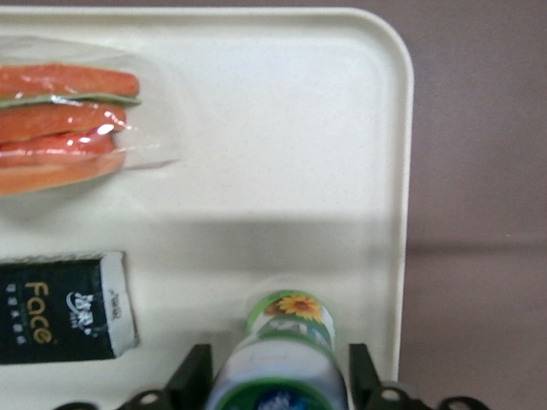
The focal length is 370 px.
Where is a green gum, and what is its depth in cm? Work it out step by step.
Location: (283, 382)
Edge pixels: (217, 375), (341, 375)
Span in the image = 341 - 217 = 124 px
True span ≈ 4.5 cm
Distance = focal length * true span / span in the image = 370 * 4.5 / 124 = 13.4 cm
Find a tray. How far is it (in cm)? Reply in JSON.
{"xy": [283, 144], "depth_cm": 19.3}
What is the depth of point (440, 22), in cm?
18.4
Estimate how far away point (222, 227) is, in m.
0.201
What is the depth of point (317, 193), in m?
0.197
